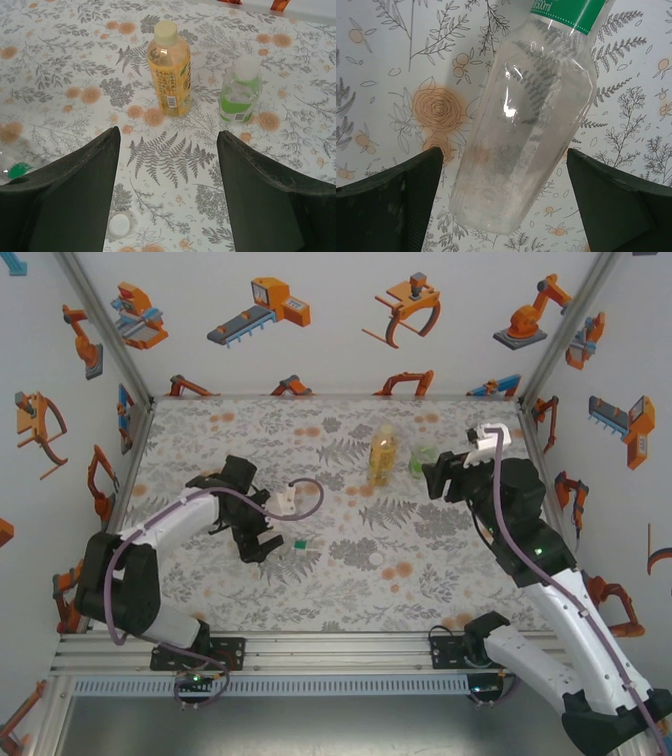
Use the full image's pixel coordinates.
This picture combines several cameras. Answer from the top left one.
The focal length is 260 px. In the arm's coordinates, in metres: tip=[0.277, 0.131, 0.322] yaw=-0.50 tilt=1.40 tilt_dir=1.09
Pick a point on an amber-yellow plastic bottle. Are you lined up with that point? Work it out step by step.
Amber-yellow plastic bottle: at (168, 76)
Where the gripper would land if lowered vertically: (188, 209)
Error right in the picture ≈ -0.018 m
Error up in the picture ≈ 0.156 m
Picture right, in the arm's axes = (cos(yaw), sin(yaw)) = (cos(-0.50), sin(-0.50)) = (0.878, -0.479)
Picture up, in the arm's axes = (-sin(yaw), cos(yaw)) = (0.479, 0.878)
Move = error right × picture right + error up × picture up = -0.018 × (0.878, -0.479) + 0.156 × (0.479, 0.878) = (0.059, 0.146) m
New position = tip + move = (0.277, 0.131) + (0.059, 0.146) = (0.336, 0.277) m
Distance to move = √(0.059² + 0.146²) = 0.157 m
Lined up (within 0.02 m)? 0.157 ≥ 0.02, so no
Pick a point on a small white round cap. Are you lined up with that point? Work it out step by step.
Small white round cap: at (118, 225)
Where the gripper would land if lowered vertically: (188, 209)
Error right in the picture ≈ -0.113 m
Error up in the picture ≈ -0.024 m
Picture right, in the arm's axes = (cos(yaw), sin(yaw)) = (cos(-0.50), sin(-0.50)) = (0.878, -0.479)
Picture up, in the arm's axes = (-sin(yaw), cos(yaw)) = (0.479, 0.878)
Move = error right × picture right + error up × picture up = -0.113 × (0.878, -0.479) + (-0.024) × (0.479, 0.878) = (-0.111, 0.033) m
New position = tip + move = (0.277, 0.131) + (-0.111, 0.033) = (0.166, 0.164) m
Distance to move = √((-0.111)² + 0.033²) = 0.116 m
Lined up (within 0.02 m)? 0.116 ≥ 0.02, so no
